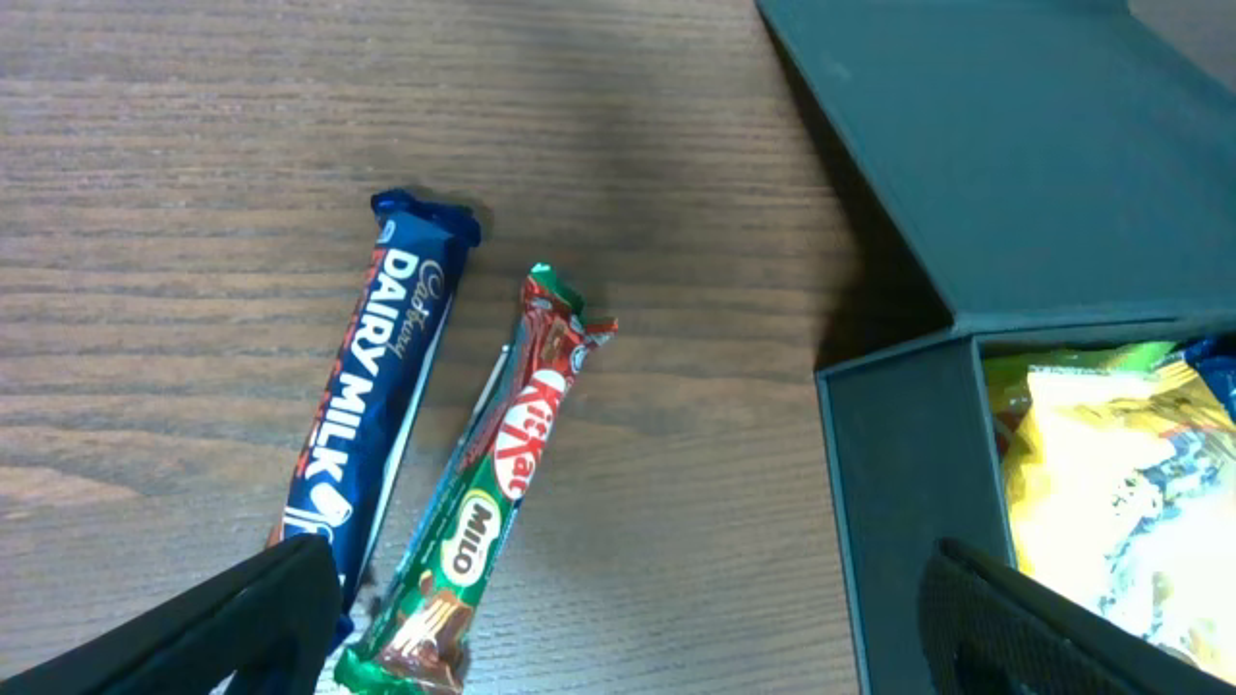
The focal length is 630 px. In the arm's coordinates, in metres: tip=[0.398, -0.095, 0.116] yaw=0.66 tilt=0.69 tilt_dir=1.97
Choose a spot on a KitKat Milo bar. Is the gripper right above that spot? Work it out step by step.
KitKat Milo bar: at (491, 512)
Spot straight below the gripper: (542, 518)
Error right in the picture ≈ -0.018 m
Error up in the picture ≈ 0.003 m
Picture right, in the arm's axes = (cos(yaw), sin(yaw)) = (cos(0.66), sin(0.66)) = (0.790, 0.613)
Picture up, in the arm's axes = (-sin(yaw), cos(yaw)) = (-0.613, 0.790)
Move = error right × picture right + error up × picture up = -0.018 × (0.790, 0.613) + 0.003 × (-0.613, 0.790) = (-0.016, -0.009) m
New position = tip + move = (0.398, -0.095) + (-0.016, -0.009) = (0.382, -0.104) m
Distance to move = √((-0.016)² + (-0.009)²) = 0.018 m
Lined up (within 0.02 m)? 0.018 < 0.02, so yes
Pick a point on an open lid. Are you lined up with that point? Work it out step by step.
Open lid: at (1022, 157)
Spot straight below the gripper: (542, 518)
Error right in the picture ≈ 0.160 m
Error up in the picture ≈ 0.126 m
Picture right, in the arm's axes = (cos(yaw), sin(yaw)) = (cos(0.66), sin(0.66)) = (0.790, 0.613)
Picture up, in the arm's axes = (-sin(yaw), cos(yaw)) = (-0.613, 0.790)
Move = error right × picture right + error up × picture up = 0.160 × (0.790, 0.613) + 0.126 × (-0.613, 0.790) = (0.049, 0.198) m
New position = tip + move = (0.398, -0.095) + (0.049, 0.198) = (0.447, 0.103) m
Distance to move = √(0.049² + 0.198²) = 0.204 m
Lined up (within 0.02 m)? 0.204 ≥ 0.02, so no
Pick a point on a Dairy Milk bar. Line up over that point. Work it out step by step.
Dairy Milk bar: at (377, 417)
Spot straight below the gripper: (542, 518)
Error right in the picture ≈ -0.053 m
Error up in the picture ≈ 0.031 m
Picture right, in the arm's axes = (cos(yaw), sin(yaw)) = (cos(0.66), sin(0.66)) = (0.790, 0.613)
Picture up, in the arm's axes = (-sin(yaw), cos(yaw)) = (-0.613, 0.790)
Move = error right × picture right + error up × picture up = -0.053 × (0.790, 0.613) + 0.031 × (-0.613, 0.790) = (-0.061, -0.008) m
New position = tip + move = (0.398, -0.095) + (-0.061, -0.008) = (0.337, -0.103) m
Distance to move = √((-0.061)² + (-0.008)²) = 0.062 m
Lined up before the move (within 0.02 m)? 0.062 ≥ 0.02, so no
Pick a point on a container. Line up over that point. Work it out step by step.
Container: at (908, 504)
Spot straight below the gripper: (542, 518)
Error right in the picture ≈ 0.113 m
Error up in the picture ≈ 0.006 m
Picture right, in the arm's axes = (cos(yaw), sin(yaw)) = (cos(0.66), sin(0.66)) = (0.790, 0.613)
Picture up, in the arm's axes = (-sin(yaw), cos(yaw)) = (-0.613, 0.790)
Move = error right × picture right + error up × picture up = 0.113 × (0.790, 0.613) + 0.006 × (-0.613, 0.790) = (0.086, 0.074) m
New position = tip + move = (0.398, -0.095) + (0.086, 0.074) = (0.484, -0.021) m
Distance to move = √(0.086² + 0.074²) = 0.113 m
Lined up before the move (within 0.02 m)? 0.113 ≥ 0.02, so no
